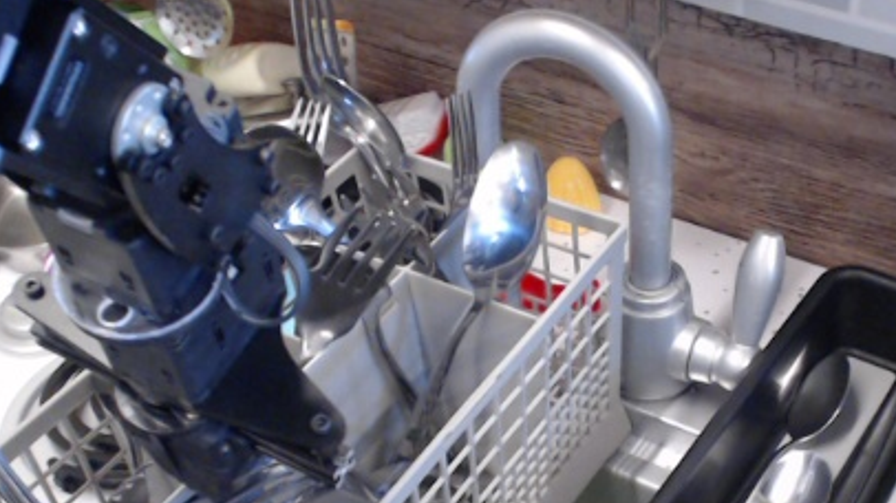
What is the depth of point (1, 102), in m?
0.240
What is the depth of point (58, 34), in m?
0.240
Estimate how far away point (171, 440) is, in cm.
40.3
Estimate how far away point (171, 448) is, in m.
0.406
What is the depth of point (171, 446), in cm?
40.5
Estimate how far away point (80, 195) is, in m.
0.263
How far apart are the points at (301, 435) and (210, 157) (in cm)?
9.2
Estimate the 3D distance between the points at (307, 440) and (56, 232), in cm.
8.6
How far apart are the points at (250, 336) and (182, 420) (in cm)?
4.9
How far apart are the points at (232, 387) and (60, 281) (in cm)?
5.6
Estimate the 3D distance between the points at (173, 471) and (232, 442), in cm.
4.5
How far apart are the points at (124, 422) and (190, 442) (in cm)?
2.7
